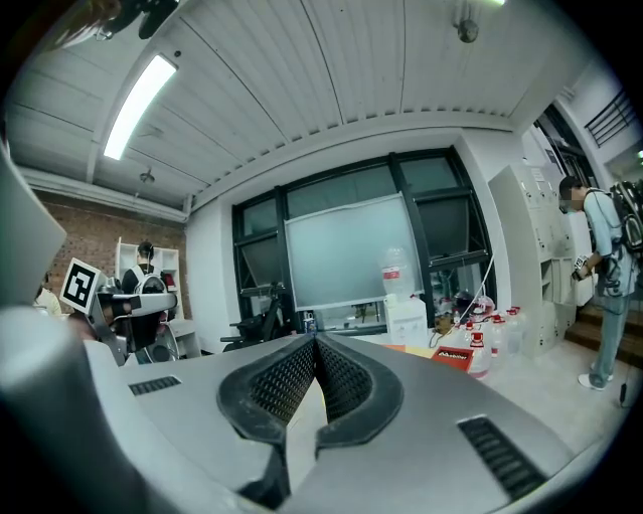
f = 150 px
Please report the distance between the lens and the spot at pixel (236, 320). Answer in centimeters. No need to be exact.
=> 208 cm.
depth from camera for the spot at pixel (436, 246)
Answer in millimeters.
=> 1688 mm.
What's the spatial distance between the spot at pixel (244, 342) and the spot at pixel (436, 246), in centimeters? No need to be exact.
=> 268 cm.
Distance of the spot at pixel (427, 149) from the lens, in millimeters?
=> 1585 mm.
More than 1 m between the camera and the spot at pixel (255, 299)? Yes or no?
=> Yes.
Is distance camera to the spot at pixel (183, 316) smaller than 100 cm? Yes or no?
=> No.
